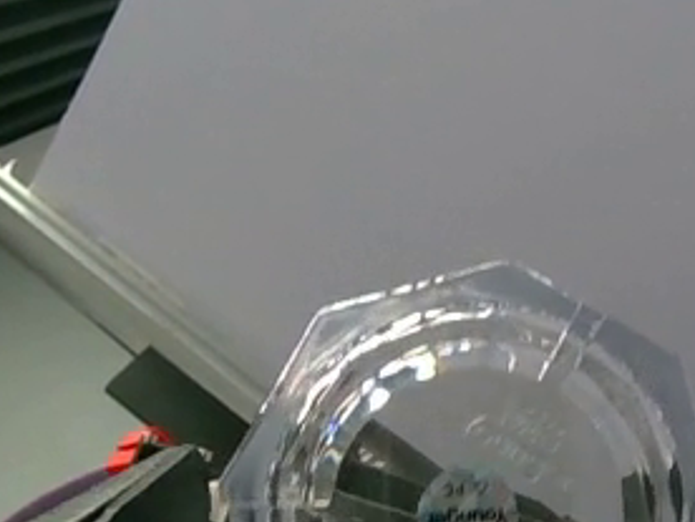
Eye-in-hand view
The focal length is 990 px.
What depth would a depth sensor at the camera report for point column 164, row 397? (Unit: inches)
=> About 39.8 in
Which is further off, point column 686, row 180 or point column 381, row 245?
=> Point column 381, row 245
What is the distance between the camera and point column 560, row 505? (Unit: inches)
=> About 4.9 in
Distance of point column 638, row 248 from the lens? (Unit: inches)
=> About 28.6 in
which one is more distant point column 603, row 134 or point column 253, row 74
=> Point column 253, row 74
